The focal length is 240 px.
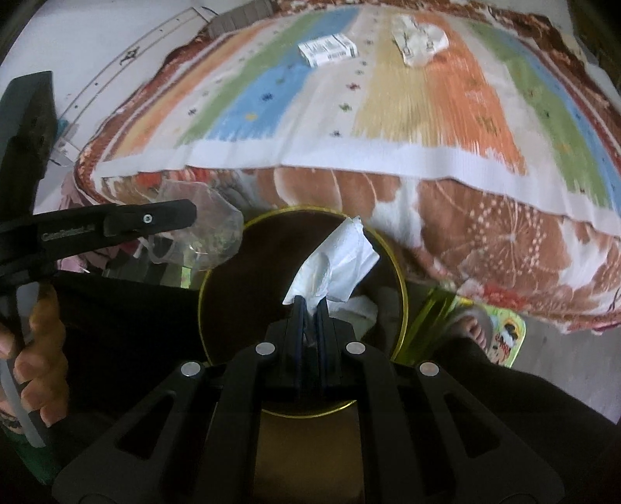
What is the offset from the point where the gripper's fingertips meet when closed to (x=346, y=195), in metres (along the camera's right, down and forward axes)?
(0.040, -0.090, 0.121)

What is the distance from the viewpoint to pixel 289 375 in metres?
0.070

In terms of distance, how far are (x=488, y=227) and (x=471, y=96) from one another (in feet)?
0.692

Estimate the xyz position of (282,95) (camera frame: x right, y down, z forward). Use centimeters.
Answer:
(-4.0, -23.7, 32.3)

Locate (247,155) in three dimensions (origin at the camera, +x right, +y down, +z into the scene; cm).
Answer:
(-7.8, -11.5, 28.4)

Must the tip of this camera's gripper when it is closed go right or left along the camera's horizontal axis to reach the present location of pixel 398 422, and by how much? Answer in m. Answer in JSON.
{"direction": "right", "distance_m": 0.022}

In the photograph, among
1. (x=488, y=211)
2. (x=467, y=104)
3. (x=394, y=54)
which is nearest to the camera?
(x=488, y=211)

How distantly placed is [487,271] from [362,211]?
0.171 meters

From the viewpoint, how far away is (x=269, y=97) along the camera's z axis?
0.332m

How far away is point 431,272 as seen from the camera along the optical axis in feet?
0.916

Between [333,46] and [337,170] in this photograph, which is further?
[333,46]

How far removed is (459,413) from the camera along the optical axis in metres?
0.046

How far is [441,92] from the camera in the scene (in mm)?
250

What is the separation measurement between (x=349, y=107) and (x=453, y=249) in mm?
213

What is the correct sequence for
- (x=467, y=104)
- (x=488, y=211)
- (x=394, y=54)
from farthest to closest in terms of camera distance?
(x=394, y=54) → (x=467, y=104) → (x=488, y=211)

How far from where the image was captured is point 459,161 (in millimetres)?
196

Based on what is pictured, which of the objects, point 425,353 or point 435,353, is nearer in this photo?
point 435,353

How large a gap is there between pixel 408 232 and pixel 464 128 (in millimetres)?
148

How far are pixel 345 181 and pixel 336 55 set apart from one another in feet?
0.993

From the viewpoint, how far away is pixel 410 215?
0.768 ft

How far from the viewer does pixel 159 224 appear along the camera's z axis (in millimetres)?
122

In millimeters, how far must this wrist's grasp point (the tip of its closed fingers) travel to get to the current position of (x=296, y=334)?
40

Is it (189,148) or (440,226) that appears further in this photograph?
(189,148)

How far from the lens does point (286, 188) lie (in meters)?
0.276

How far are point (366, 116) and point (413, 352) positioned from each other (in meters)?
0.517

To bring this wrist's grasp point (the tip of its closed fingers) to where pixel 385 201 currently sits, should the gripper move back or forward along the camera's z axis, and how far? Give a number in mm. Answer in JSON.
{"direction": "forward", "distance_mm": 108}

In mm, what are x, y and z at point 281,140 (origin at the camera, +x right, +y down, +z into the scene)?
(-32, -128, 271)
